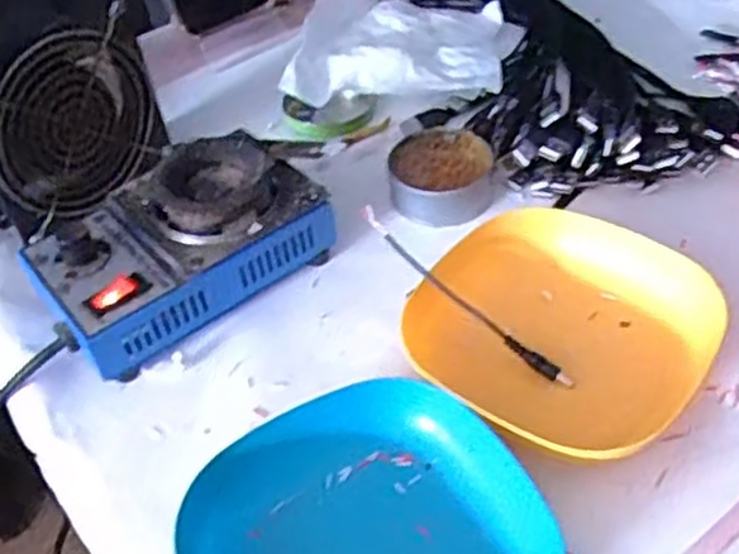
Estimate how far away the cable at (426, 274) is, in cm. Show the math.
Endpoints: (363, 214), (567, 387)
Real size ≈ 13.8 cm
Size in pixels = √((567 - 363)² + (387 - 214)²) = 267 px
Focal length ≈ 820 px
Depth = focal length × real size / size in pixels = 820 × 13.8 / 267 = 42.4 cm
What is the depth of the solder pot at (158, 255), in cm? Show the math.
Endpoints: (69, 337), (321, 186)
Real size ≈ 16.6 cm
Size in pixels = √((321 - 69)² + (337 - 186)²) = 294 px
Depth = focal length × real size / size in pixels = 820 × 16.6 / 294 = 46.3 cm
